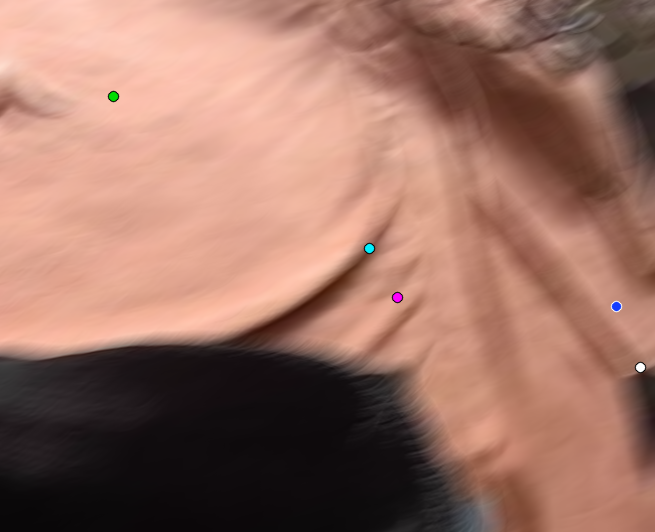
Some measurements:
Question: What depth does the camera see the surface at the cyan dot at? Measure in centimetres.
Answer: 35.2 cm

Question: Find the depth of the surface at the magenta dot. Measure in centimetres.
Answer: 34.7 cm

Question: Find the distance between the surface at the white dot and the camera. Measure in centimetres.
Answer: 47.5 cm

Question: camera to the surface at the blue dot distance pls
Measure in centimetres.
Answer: 49.5 cm

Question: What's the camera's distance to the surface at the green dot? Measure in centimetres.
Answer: 30.5 cm

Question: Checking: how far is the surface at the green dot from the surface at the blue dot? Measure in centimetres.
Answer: 42.7 cm

